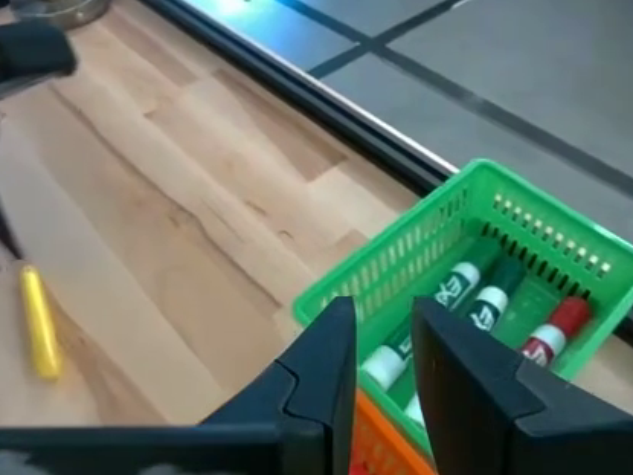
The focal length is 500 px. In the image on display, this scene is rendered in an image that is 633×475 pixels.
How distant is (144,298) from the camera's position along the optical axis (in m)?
0.314

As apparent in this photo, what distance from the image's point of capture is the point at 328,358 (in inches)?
2.97

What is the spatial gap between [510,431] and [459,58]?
2.142 metres

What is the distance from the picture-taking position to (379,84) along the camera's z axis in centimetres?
191.0

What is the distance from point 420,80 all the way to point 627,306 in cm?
182.8

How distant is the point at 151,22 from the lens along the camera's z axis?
532 mm

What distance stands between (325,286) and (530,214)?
0.128 m

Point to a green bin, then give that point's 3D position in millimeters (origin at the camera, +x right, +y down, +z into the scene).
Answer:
[501,274], at (109, 22, 287)

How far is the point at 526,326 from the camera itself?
0.277 meters

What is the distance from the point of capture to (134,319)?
12.01 inches

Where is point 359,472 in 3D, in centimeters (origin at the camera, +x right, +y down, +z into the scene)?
(1.9, 10.6, 22.1)

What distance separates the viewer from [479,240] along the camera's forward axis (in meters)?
0.309

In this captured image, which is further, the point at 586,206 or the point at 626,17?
the point at 626,17

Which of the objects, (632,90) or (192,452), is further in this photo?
(632,90)

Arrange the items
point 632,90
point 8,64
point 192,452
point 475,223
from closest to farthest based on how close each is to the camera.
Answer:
point 192,452, point 8,64, point 475,223, point 632,90

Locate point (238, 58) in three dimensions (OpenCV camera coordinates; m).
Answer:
(-0.071, -0.163, 0.458)

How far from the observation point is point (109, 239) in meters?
0.347

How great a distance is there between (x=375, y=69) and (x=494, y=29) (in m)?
0.600
